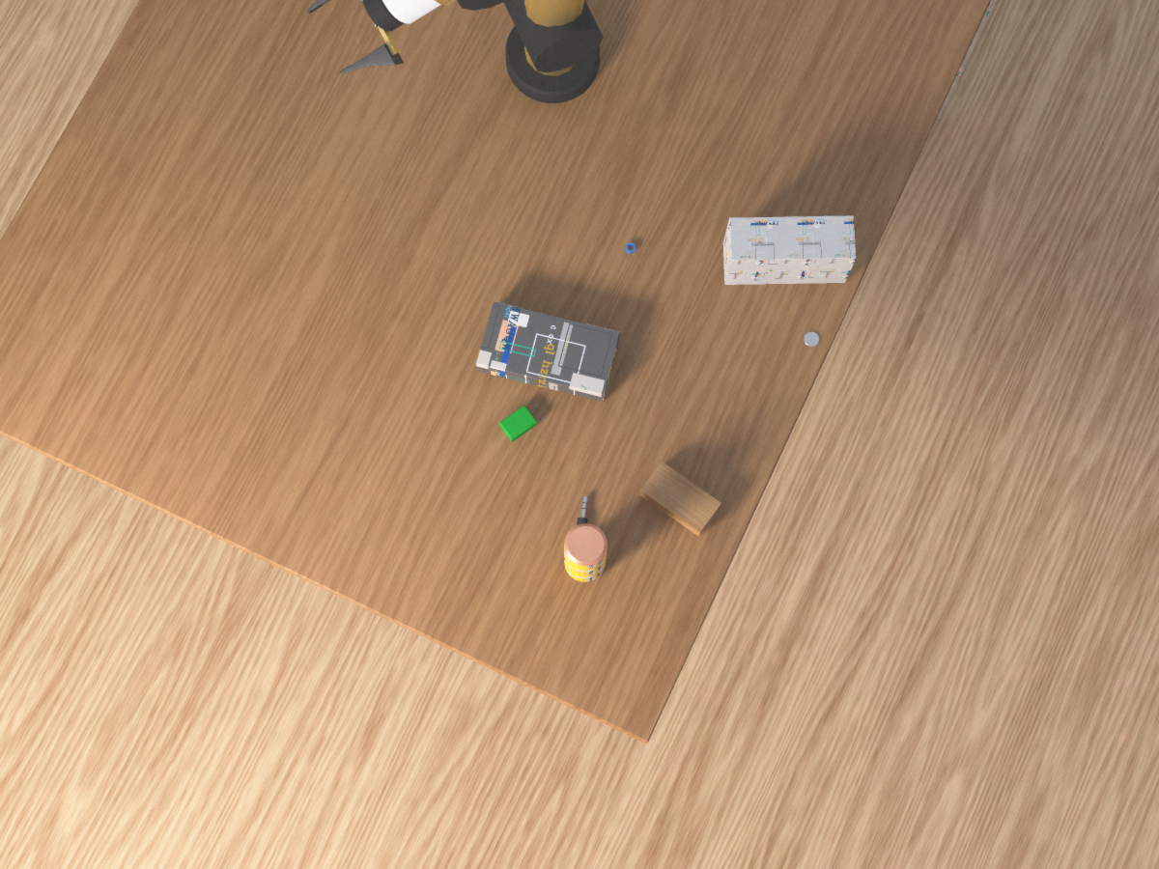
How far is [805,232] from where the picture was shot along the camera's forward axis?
96.30 inches

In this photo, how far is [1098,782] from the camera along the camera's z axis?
3160 mm

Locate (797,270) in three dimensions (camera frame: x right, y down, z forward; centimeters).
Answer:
(28.7, -21.6, 248.4)

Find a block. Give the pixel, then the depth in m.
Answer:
(680, 498), 2.437 m

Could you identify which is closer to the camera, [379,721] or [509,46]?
[509,46]

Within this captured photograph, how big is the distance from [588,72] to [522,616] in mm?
746

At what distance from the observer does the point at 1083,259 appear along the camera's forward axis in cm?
337.5

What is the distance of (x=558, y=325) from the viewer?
8.143 feet

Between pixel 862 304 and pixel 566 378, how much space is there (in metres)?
1.04

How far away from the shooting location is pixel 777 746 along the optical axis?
10.400 feet

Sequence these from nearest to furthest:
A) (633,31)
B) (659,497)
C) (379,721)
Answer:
(659,497)
(633,31)
(379,721)

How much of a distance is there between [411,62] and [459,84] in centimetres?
7.4

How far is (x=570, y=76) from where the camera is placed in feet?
8.42

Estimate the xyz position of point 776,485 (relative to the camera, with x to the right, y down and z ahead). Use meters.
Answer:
(0.342, 0.088, 3.275)

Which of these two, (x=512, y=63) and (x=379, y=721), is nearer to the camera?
(x=512, y=63)

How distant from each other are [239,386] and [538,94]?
1.861ft

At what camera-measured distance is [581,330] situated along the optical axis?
2481 millimetres

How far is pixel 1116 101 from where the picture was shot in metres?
3.45
